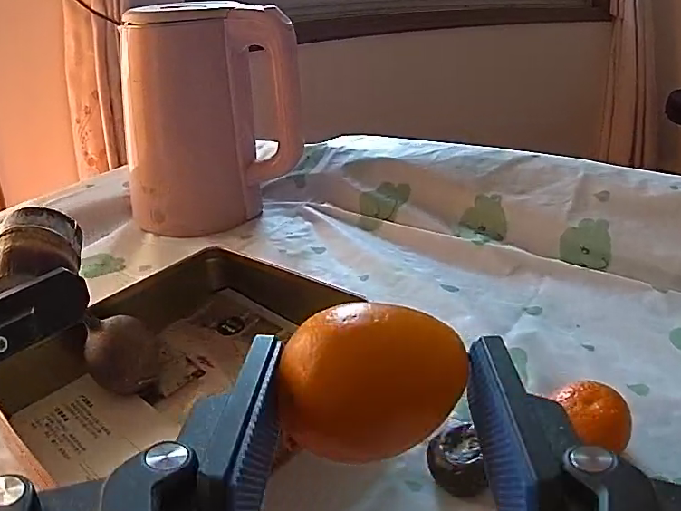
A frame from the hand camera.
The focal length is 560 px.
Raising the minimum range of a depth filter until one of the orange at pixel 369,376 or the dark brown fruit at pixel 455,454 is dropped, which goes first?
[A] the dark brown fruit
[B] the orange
[B] the orange
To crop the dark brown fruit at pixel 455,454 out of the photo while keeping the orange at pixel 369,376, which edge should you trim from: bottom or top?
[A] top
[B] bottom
[B] bottom
